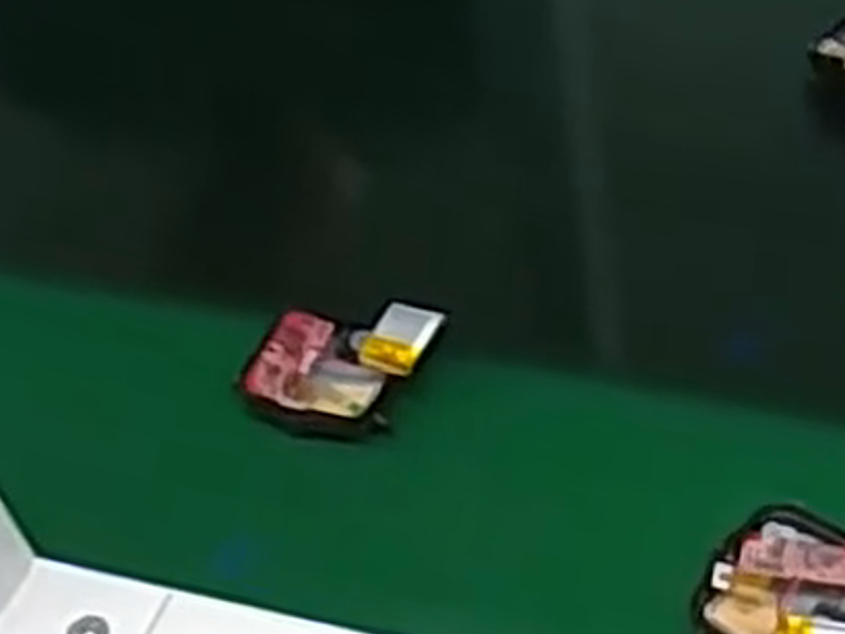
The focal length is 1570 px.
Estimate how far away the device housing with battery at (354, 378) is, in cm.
44.5
